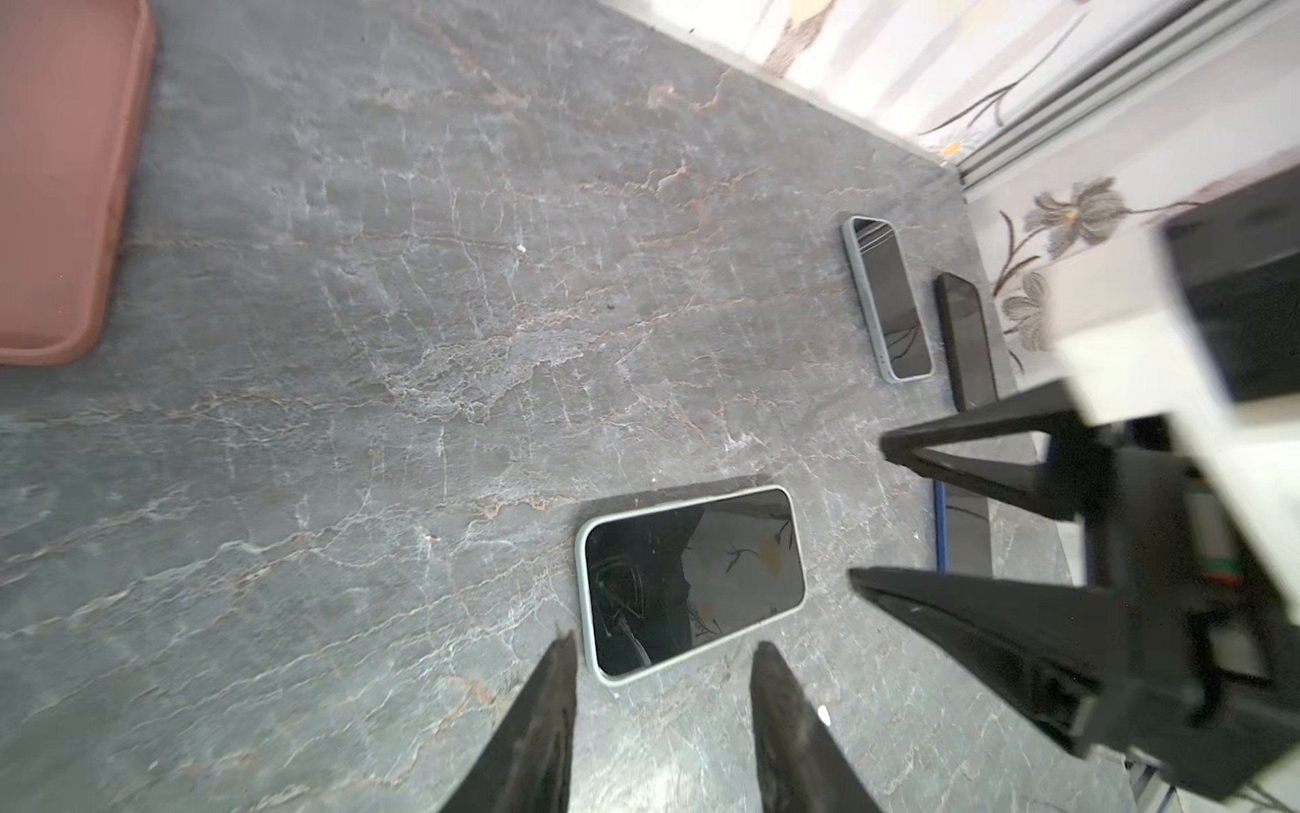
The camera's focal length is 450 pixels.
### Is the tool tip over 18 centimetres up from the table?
No

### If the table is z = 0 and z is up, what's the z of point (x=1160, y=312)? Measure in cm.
21.3

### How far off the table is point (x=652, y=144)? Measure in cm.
0.0

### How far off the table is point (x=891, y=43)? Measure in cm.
4.9

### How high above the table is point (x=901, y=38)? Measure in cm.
5.6

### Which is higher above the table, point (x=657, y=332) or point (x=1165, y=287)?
point (x=1165, y=287)

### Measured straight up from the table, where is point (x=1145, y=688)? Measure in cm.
18.6

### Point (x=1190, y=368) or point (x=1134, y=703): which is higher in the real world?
point (x=1190, y=368)

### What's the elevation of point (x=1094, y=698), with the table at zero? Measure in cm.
17.6

